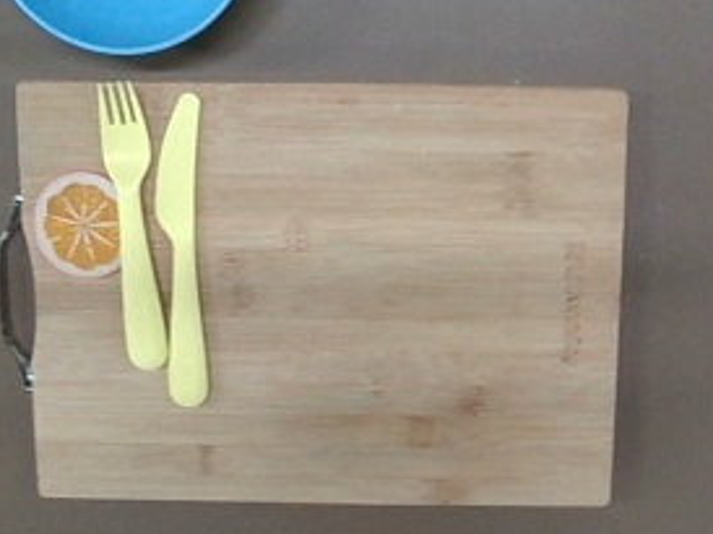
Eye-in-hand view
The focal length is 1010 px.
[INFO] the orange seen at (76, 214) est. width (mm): 46
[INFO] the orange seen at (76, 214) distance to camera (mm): 550
